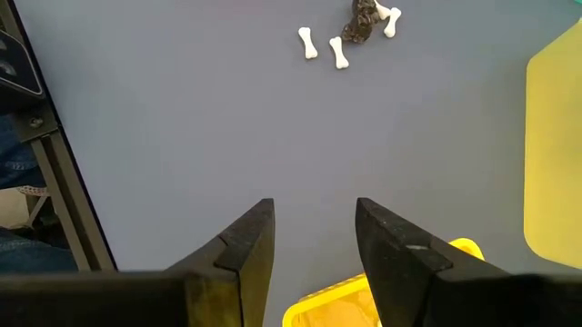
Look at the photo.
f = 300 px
Taken left-right from the claw, the yellow bin at 338,307 is located 0.022 metres to the right.
The yellow bin at 338,307 lies ahead of the gripper tips, along the gripper axis, by 0.058 metres.
Centering the claw on the small white bone at 304,31 means moving it 0.000 metres to the left and 0.071 metres up.
The TCP, moving up or down in the tool frame to center on the yellow bin at 338,307, needs to go 0.107 metres down.
